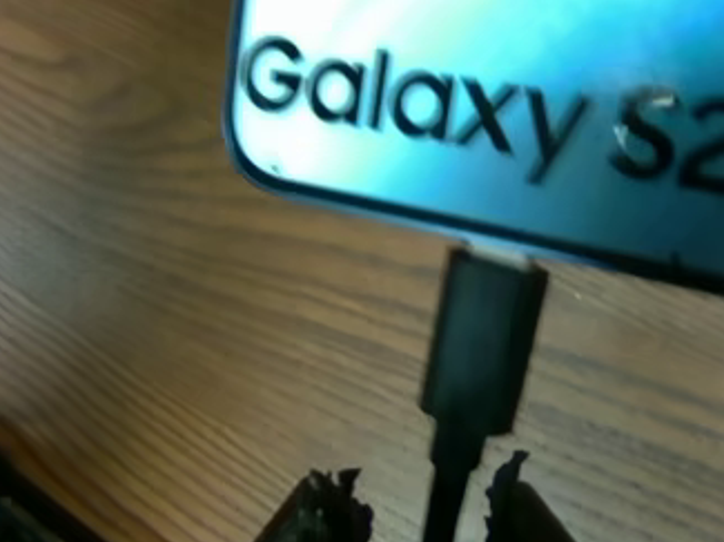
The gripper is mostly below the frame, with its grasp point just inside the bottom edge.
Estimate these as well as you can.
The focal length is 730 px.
Operator: alignment move for the phone?
Robot: 18 mm right, then 58 mm up.
